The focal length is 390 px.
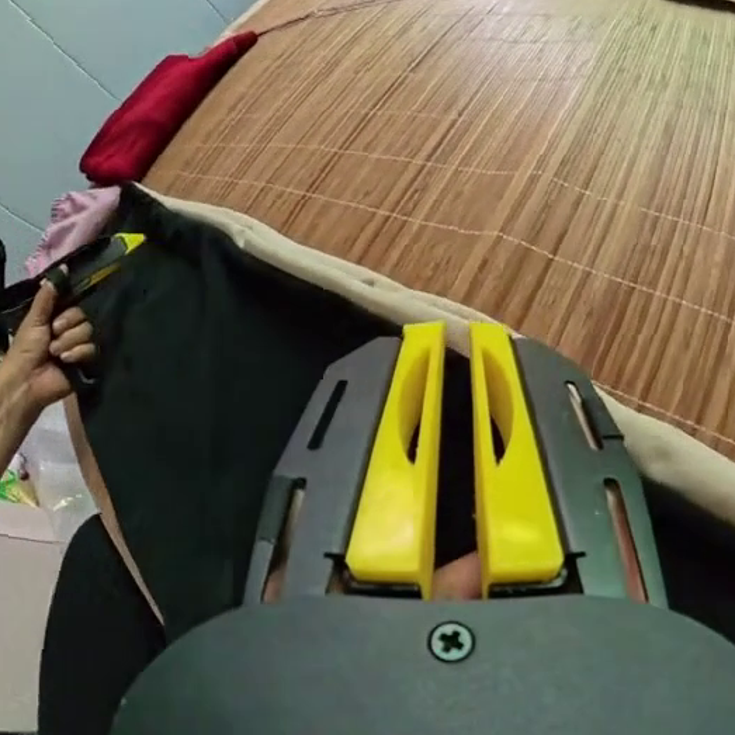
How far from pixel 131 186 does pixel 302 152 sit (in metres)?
0.383

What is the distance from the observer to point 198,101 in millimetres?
673

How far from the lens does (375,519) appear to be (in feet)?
0.229

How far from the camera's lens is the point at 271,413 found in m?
0.285

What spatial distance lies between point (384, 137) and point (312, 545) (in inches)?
14.55

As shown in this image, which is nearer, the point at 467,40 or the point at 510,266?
the point at 510,266

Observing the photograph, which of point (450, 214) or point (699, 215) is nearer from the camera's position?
point (699, 215)

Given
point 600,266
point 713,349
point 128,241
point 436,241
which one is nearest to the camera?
point 713,349

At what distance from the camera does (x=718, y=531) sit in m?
0.107

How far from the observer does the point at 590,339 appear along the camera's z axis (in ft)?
0.639

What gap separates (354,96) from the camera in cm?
39.1

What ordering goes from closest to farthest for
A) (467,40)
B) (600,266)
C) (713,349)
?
(713,349) → (600,266) → (467,40)

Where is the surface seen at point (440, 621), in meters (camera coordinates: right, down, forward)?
(0.008, 0.036, 0.049)

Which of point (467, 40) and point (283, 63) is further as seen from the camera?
point (283, 63)

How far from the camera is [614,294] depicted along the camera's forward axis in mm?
194

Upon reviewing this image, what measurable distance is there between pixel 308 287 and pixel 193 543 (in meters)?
0.214

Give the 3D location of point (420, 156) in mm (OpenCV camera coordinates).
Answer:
(39, -181, 305)

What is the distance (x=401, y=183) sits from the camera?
1.002 ft

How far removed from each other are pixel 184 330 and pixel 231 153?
27.8 centimetres

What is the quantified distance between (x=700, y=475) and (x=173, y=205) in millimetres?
581

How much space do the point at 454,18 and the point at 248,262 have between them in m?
0.398

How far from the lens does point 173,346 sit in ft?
1.241

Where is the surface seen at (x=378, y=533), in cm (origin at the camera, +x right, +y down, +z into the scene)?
(0.1, 3.0, 6.8)
